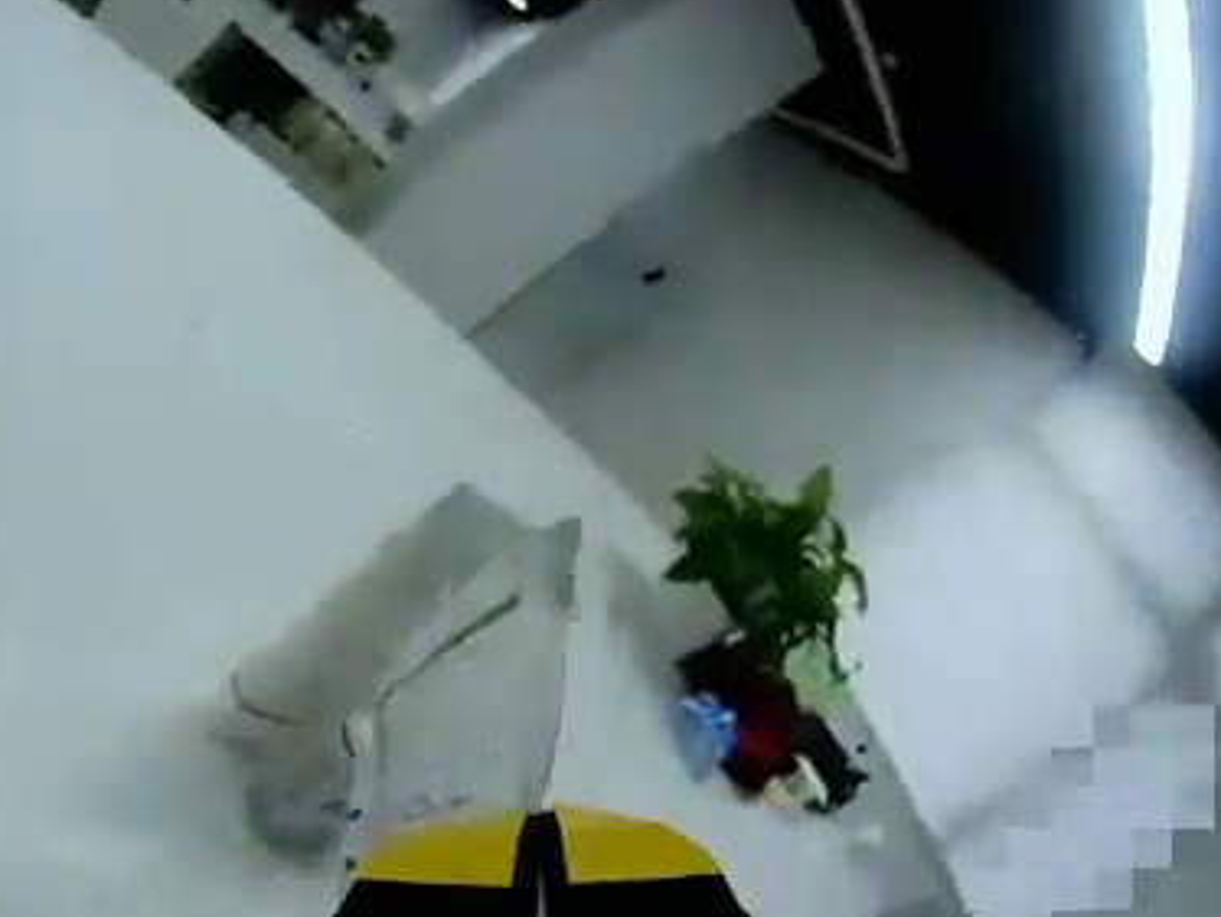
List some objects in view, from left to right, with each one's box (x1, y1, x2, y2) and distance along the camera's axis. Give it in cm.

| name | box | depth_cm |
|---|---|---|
| green potted plant | [666, 460, 868, 806] | 101.2 |
| light blue plastic object | [669, 695, 738, 780] | 83.2 |

